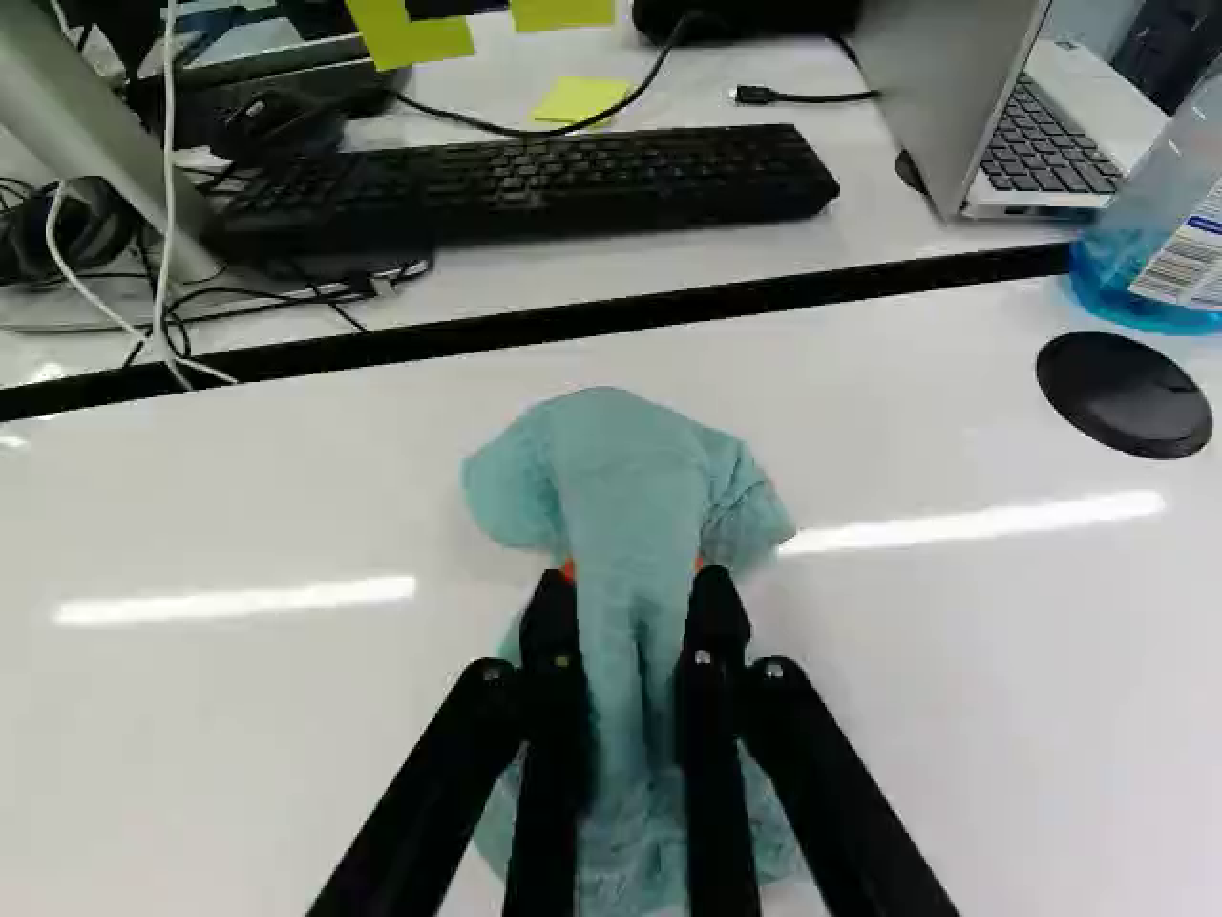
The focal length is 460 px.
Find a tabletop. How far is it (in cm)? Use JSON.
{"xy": [231, 767], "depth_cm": 17.4}
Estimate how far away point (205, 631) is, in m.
0.202
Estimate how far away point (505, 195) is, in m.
0.310
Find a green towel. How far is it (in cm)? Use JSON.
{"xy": [640, 480], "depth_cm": 14.4}
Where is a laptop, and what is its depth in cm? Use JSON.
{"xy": [1041, 144], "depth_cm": 32.8}
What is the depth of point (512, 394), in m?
0.266
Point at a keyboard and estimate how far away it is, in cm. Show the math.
Position in the image: (518, 188)
Endpoints: (217, 214), (828, 168)
Apparent size = √((828 − 217)² + (214 − 168)²) = 613 px
Physical size ≈ 43.0 cm
Distance = focal length × physical size / apparent size = 460 × 43.0 / 613 = 32.3 cm
